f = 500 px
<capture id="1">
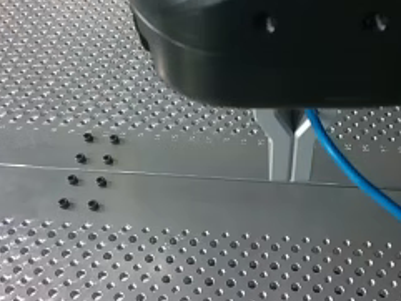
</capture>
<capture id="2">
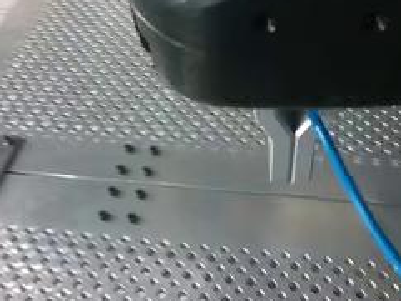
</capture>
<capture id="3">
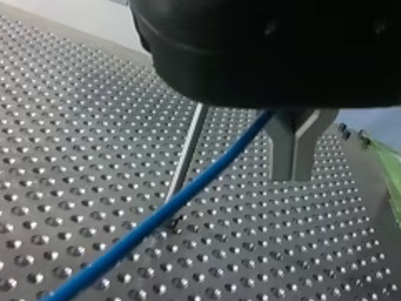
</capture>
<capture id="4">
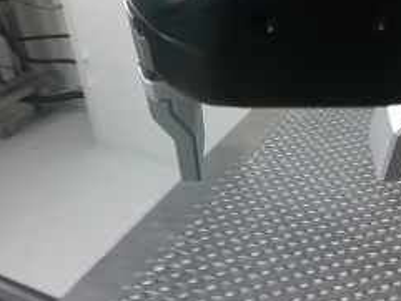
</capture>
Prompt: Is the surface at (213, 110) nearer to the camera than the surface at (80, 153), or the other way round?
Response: The surface at (213, 110)

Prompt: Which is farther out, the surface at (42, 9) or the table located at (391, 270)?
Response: The surface at (42, 9)

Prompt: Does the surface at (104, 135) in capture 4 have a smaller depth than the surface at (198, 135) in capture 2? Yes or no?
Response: No

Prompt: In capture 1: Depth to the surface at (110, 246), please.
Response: 19.7 inches

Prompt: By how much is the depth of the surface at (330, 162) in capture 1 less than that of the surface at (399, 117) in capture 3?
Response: 14.2 inches

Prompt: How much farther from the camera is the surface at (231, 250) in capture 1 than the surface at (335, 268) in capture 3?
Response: 5.3 inches

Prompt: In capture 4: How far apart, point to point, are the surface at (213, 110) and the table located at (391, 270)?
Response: 48.2 inches

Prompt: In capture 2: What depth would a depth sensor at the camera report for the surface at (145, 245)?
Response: 19.8 inches

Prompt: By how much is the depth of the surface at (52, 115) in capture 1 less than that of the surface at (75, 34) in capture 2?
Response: 4.7 inches

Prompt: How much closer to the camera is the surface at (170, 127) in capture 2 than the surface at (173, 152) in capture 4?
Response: 49.4 inches

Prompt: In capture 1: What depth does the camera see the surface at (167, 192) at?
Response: 21.2 inches

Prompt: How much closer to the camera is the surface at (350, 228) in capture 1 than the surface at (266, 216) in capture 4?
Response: 3.0 inches

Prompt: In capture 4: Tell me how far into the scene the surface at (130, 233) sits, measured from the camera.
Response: 22.3 inches

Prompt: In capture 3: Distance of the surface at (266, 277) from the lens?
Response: 12.6 inches

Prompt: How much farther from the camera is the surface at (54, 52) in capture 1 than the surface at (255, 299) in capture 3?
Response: 15.9 inches

